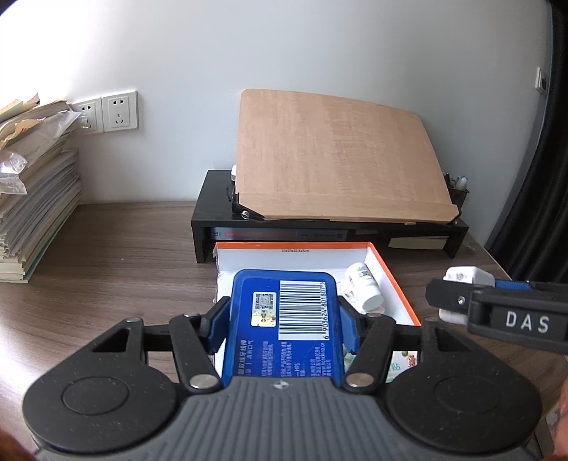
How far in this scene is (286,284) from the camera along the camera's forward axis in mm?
137

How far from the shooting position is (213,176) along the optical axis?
1.531 feet

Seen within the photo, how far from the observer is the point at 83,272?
33.3 cm

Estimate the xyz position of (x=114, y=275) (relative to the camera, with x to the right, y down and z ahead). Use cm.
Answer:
(-25.6, 5.0, 34.0)

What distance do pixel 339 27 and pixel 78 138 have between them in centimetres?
59.3

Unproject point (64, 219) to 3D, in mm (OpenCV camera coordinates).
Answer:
(-477, -50, 430)

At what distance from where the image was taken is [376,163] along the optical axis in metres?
0.42

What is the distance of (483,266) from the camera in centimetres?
44.1

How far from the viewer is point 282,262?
14.85 inches

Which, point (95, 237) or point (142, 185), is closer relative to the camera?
point (95, 237)

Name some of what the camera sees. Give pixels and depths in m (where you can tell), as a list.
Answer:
- blue box (284, 319): 0.122 m
- brown desk (124, 255): 0.379 m
- open tray (383, 286)
- black riser (212, 198): 0.398 m

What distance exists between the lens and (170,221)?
0.47 m

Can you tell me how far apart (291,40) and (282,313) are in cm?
49.0

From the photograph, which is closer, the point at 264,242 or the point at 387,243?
the point at 264,242

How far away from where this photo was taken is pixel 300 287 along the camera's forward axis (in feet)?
0.45

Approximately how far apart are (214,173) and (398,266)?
0.38 m

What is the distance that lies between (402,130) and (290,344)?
0.50 meters

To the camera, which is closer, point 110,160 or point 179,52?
point 179,52
